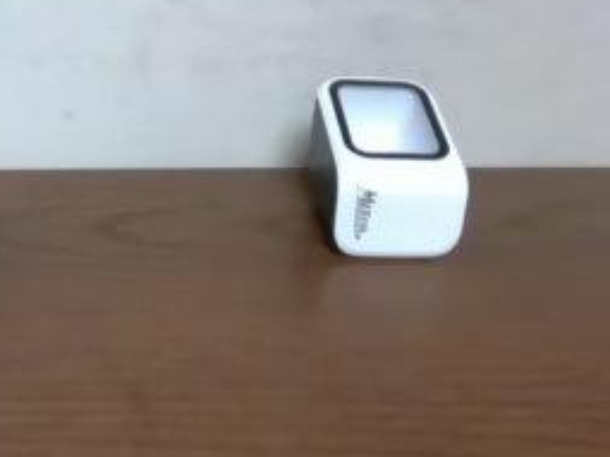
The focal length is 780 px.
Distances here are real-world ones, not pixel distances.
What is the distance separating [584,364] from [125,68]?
377 mm

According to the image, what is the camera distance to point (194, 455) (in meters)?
0.349

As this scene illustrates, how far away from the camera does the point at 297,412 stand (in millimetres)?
386

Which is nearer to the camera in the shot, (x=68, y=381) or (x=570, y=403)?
(x=68, y=381)

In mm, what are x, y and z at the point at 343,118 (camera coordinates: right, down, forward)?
(24, -74, 548)

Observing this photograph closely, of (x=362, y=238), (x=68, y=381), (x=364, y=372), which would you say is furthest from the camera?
(x=362, y=238)

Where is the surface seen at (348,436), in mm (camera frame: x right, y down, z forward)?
(20, 101, 375)

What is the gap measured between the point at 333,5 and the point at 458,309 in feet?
0.846

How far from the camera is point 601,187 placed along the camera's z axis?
2.324 ft

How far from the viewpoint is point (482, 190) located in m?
0.670

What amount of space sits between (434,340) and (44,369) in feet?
0.728

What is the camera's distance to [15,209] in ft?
1.764

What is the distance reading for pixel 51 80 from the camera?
0.575 m

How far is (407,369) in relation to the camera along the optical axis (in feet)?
1.421

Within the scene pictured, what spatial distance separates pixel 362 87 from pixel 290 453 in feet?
1.000

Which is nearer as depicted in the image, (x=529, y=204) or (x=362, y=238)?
(x=362, y=238)

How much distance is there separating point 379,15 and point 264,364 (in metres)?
0.323

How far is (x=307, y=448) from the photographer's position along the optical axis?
1.194 ft

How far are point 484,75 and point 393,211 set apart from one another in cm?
20.9

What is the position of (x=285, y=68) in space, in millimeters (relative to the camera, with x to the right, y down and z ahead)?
(-18, -124, 622)

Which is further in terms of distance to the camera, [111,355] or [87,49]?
[87,49]

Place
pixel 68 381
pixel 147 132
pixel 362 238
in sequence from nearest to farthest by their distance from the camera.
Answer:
pixel 68 381, pixel 362 238, pixel 147 132

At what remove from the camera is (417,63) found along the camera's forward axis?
65.2cm
